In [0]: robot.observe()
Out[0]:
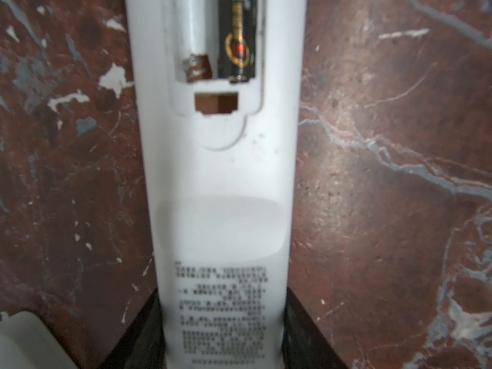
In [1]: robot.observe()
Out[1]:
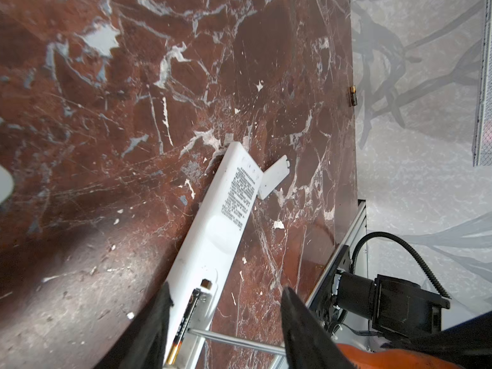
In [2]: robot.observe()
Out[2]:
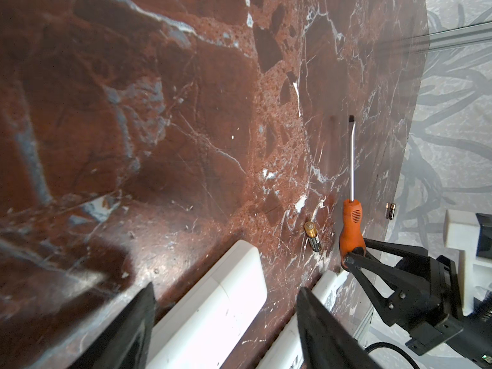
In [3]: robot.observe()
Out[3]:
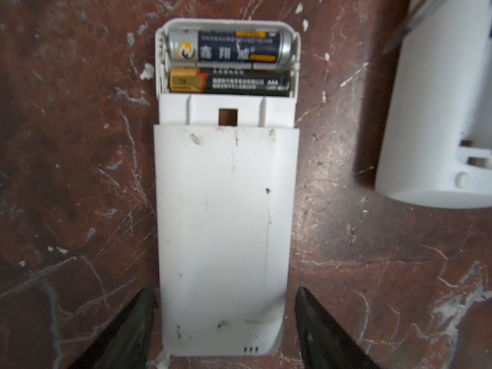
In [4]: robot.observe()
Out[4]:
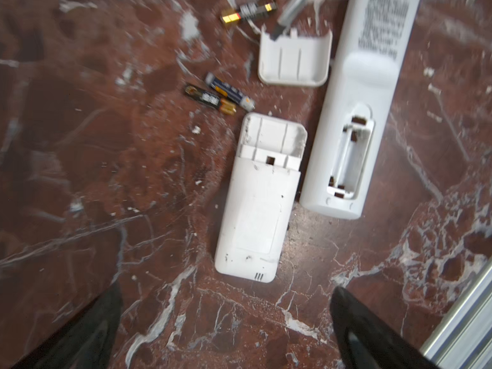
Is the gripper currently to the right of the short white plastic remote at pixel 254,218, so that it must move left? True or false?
False.
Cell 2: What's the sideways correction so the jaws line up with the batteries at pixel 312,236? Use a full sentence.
Laterally, the batteries at pixel 312,236 lies away from the gripper tips by 3.7 inches right.
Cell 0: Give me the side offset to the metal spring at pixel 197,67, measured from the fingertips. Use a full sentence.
Seen from the wrist camera, the metal spring at pixel 197,67 is offset from the fingertips by 0.3 inches left.
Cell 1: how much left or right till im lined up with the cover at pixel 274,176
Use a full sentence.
With respect to the gripper tips, the lateral displacement of the cover at pixel 274,176 is 2.4 inches right.
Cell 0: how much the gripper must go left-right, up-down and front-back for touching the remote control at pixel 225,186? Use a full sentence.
Using the gripper's own axes, the move from the fingertips to the remote control at pixel 225,186 is 0.0 inches right, 2.2 inches up and 0.1 inches back.
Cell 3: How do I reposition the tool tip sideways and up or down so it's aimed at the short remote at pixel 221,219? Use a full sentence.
For the TCP to aim directly at the short remote at pixel 221,219, the required in-plane correction is 0.0 inches left and 1.5 inches up.
